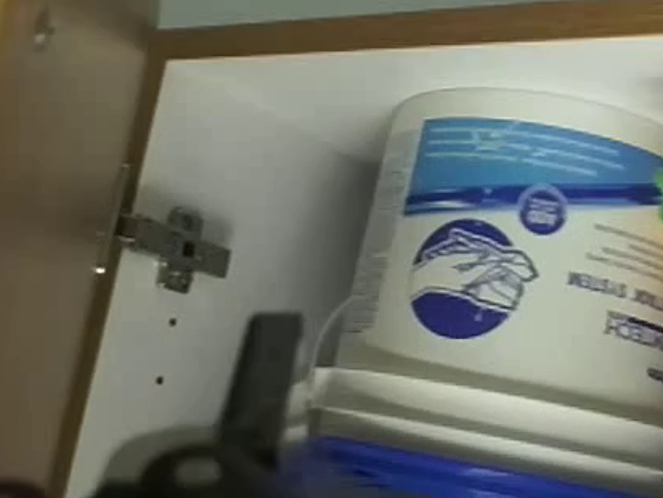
The cabinet near (636, 13) sits 46.5cm from the camera.
In this image, the depth of the point at (618, 336) is roughly 53.2cm.
Along the camera's viewing axis, the point at (162, 424) is 63.1cm out.
The camera depth at the point at (349, 338) is 57.7cm.
Seen from the camera, the tub near (524, 254) lies at a depth of 53.2cm.
The additional distance from the camera to the point at (183, 322), beyond the point at (434, 423), is 11.3cm.
From the look of it, the point at (270, 16) is 108.0cm from the camera.
